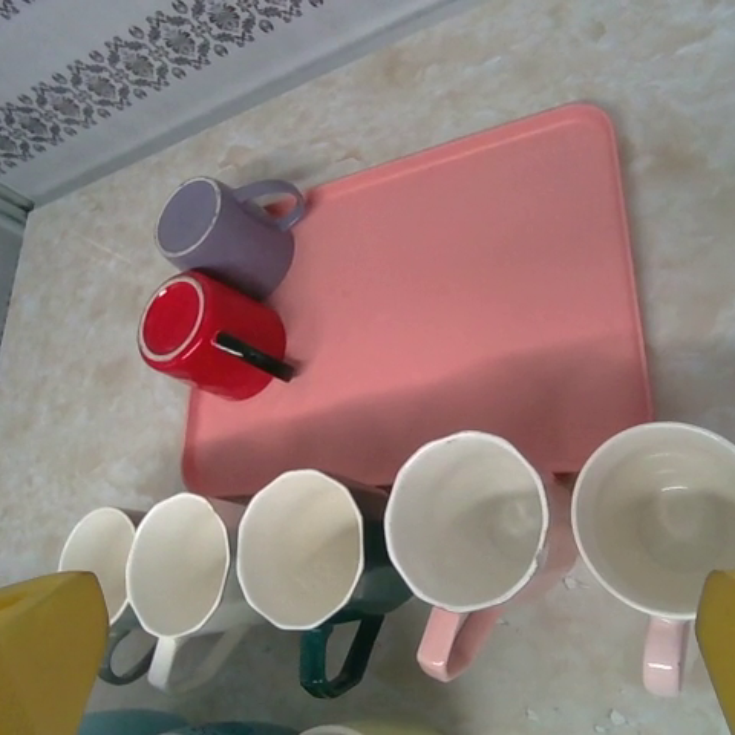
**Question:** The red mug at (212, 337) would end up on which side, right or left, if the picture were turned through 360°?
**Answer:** left

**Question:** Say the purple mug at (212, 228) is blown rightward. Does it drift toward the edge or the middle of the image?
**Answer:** the middle

